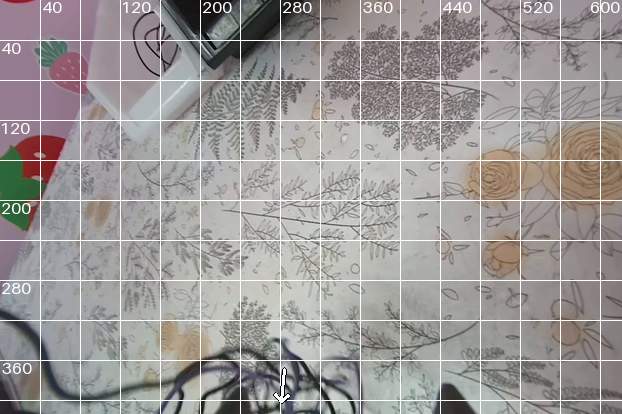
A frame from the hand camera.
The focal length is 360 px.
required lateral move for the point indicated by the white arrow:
left
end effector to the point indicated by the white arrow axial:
85 mm
